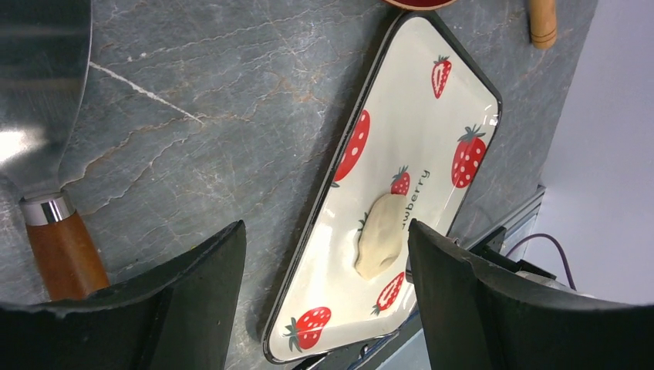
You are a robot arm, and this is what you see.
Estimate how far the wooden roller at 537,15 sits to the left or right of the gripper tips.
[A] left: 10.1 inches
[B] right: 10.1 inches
B
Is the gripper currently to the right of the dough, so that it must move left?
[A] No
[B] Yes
A
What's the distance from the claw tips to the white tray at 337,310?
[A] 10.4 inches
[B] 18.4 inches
A
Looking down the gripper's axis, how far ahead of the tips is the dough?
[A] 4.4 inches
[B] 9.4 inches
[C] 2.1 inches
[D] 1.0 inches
A
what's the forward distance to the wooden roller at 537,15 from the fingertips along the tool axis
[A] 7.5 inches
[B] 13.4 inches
B
